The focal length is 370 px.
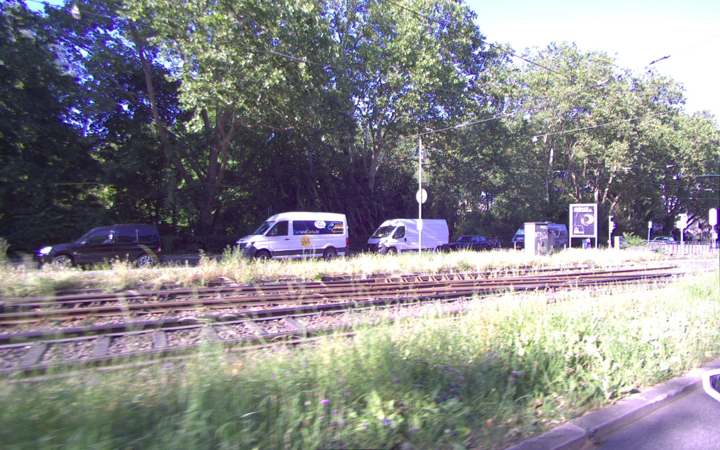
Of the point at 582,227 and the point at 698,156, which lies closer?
the point at 582,227

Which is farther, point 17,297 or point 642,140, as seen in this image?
point 642,140

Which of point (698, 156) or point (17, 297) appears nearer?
point (17, 297)

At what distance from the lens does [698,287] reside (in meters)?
7.30

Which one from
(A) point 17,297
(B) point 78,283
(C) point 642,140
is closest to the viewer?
(A) point 17,297

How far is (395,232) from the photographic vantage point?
2231cm

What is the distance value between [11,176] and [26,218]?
2.12 metres

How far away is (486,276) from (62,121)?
853 inches

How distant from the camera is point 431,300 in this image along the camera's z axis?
8.46m

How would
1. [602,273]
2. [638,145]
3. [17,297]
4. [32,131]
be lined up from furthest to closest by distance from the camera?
[638,145]
[32,131]
[602,273]
[17,297]

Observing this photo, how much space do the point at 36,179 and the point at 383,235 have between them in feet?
57.2

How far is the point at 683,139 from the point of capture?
39.1 meters

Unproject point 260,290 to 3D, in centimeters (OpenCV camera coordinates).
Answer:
(-253, 147, 907)

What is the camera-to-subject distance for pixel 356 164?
3067cm

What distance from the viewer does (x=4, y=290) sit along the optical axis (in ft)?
24.8

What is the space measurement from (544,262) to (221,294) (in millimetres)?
14813

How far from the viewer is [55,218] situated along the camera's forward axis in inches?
721

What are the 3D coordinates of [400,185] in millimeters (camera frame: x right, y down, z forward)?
(3253, -3470, 31731)

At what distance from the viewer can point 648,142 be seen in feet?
131

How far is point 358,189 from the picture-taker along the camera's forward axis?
28.8 metres

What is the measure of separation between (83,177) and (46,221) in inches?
103

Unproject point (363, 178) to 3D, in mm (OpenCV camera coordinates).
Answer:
(49, -3919, 30633)

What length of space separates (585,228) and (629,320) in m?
20.1
